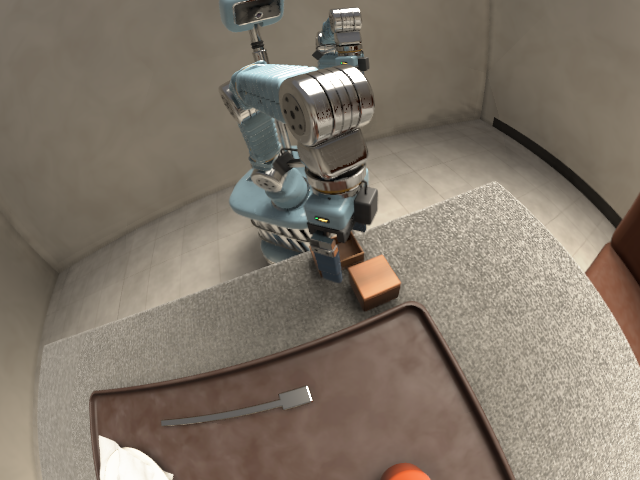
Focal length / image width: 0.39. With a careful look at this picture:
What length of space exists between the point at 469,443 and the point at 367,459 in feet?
0.439

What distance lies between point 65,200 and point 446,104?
12.372ft

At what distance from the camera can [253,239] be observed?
4.974 feet

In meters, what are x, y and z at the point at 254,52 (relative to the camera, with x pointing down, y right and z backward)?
(-0.614, -0.215, -0.625)

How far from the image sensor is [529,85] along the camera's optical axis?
139.4 centimetres

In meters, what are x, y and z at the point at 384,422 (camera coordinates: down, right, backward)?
(0.230, 0.081, -0.244)

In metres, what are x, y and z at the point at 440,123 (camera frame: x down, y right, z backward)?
(-1.219, 1.261, -2.170)

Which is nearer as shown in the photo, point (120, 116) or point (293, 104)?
point (293, 104)

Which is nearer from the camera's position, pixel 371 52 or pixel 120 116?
pixel 120 116

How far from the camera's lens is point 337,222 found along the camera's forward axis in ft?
0.874

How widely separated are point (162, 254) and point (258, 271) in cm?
155.3

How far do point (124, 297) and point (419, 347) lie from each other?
1.909 metres

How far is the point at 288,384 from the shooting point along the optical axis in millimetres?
296

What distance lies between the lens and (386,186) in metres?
1.647

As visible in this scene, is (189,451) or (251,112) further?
(251,112)

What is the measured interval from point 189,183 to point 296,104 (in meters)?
1.971

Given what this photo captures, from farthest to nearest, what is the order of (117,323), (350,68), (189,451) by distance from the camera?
(117,323), (189,451), (350,68)

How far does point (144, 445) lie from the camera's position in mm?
228

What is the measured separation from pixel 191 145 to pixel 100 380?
1.717m

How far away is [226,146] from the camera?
1.718 m

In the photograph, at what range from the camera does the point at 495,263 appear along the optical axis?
1.204ft

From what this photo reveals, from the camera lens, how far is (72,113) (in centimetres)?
96.7

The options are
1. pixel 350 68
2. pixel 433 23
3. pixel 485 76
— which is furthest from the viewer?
pixel 485 76
